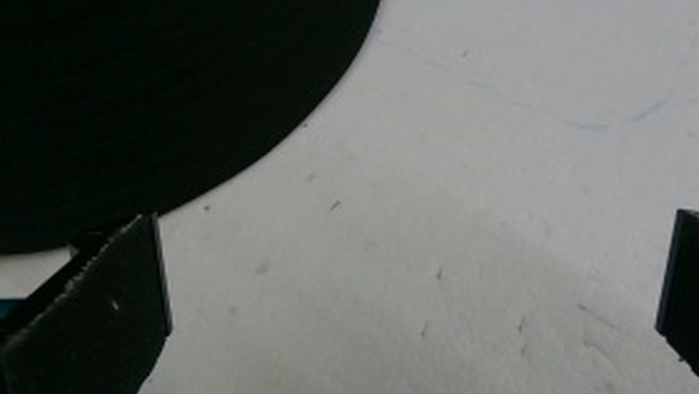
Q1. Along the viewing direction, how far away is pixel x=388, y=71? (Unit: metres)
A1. 0.217 meters

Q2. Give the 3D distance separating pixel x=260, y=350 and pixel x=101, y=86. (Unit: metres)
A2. 0.109 meters

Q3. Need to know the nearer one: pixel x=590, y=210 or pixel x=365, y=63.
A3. pixel x=590, y=210

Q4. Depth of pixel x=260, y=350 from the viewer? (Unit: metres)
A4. 0.158 meters

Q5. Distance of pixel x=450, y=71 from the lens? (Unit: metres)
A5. 0.215 meters

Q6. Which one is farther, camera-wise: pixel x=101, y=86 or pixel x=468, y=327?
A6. pixel x=101, y=86

